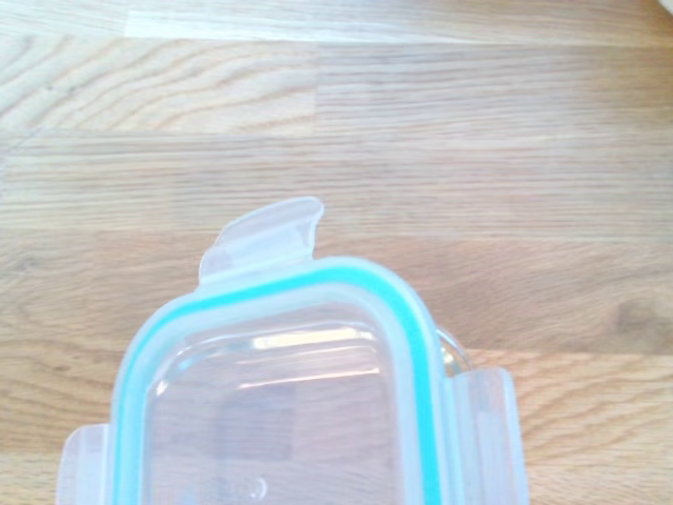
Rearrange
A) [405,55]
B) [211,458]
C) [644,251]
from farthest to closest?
[405,55] > [644,251] > [211,458]

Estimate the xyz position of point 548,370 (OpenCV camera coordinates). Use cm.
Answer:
(9.2, 5.2, 28.9)

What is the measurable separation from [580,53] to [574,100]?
2.6 cm

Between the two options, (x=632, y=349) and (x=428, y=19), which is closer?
(x=632, y=349)

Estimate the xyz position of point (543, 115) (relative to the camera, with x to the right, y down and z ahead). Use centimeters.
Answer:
(9.8, -7.0, 31.5)

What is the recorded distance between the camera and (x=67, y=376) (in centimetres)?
29.0

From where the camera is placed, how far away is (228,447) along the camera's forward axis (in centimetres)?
27.8

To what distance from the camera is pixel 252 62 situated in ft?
1.06

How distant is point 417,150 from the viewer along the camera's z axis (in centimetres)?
31.1

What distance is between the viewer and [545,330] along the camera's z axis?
0.29 meters

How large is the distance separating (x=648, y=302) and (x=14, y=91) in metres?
0.33

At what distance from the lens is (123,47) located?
0.33 metres

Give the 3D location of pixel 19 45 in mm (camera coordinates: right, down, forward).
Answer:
(-167, -108, 326)

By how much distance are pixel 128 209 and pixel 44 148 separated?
5.4 centimetres

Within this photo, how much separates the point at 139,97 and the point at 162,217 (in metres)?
0.06

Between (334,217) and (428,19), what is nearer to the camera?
(334,217)

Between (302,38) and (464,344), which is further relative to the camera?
(302,38)

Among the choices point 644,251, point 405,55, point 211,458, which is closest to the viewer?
point 211,458

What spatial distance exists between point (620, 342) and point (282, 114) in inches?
7.65

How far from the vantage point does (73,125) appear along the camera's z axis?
1.037 ft

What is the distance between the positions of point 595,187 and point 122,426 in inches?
9.73

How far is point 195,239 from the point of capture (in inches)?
11.93

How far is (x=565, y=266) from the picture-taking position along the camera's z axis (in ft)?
0.98
